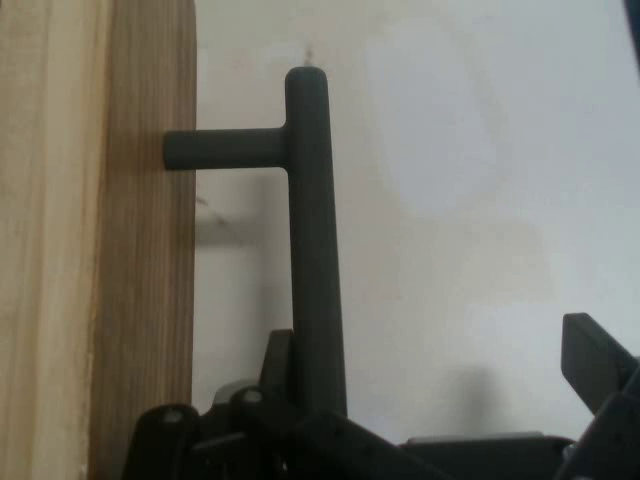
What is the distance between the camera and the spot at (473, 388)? About 24.2 cm.
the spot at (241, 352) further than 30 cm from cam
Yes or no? No.
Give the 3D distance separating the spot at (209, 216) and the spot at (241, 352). About 6.2 cm.
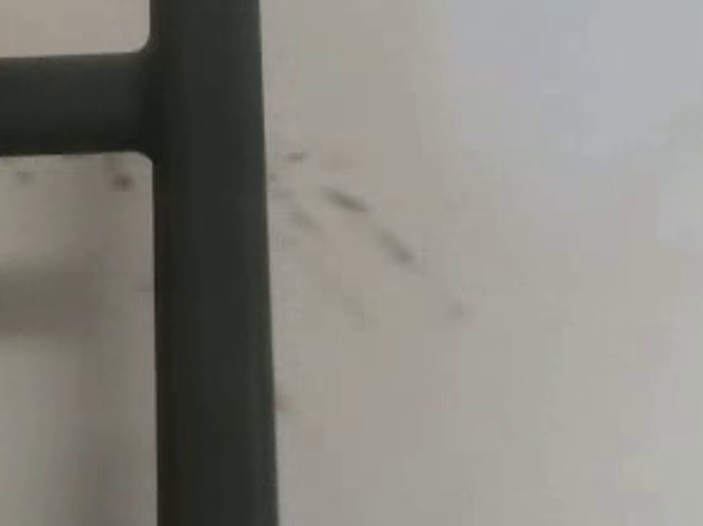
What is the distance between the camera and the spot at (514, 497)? About 25.0 cm.
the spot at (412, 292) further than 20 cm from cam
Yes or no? Yes.
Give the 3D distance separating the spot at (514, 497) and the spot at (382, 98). About 7.5 cm.
